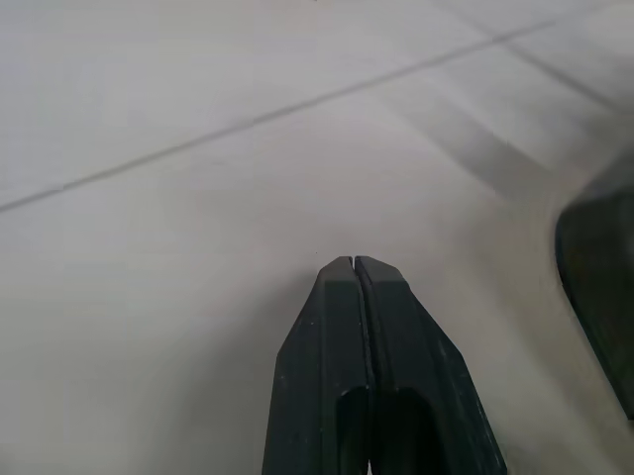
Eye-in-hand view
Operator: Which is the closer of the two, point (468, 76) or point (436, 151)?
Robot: point (436, 151)
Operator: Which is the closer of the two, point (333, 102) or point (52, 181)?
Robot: point (52, 181)
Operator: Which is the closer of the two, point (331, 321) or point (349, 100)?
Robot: point (331, 321)
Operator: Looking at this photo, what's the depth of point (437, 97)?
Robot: about 184 mm
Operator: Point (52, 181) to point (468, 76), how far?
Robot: about 194 mm
